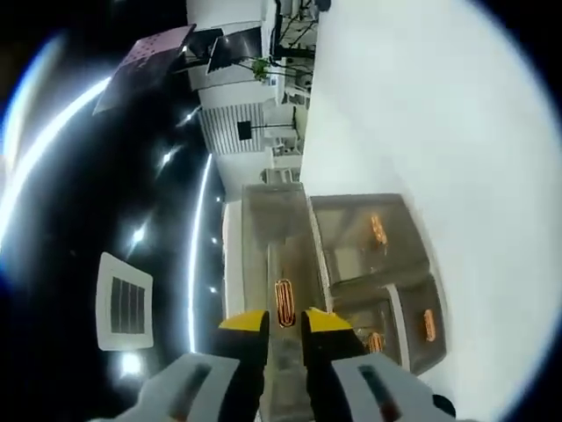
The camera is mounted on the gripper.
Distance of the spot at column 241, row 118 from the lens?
427.5 cm.

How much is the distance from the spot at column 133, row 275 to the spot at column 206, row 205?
373.3 cm.

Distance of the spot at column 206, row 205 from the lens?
497.9 cm.

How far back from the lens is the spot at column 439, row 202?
15.2 cm.

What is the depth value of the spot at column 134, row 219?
197.9 cm.

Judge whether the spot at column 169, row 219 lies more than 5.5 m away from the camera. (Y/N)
N.

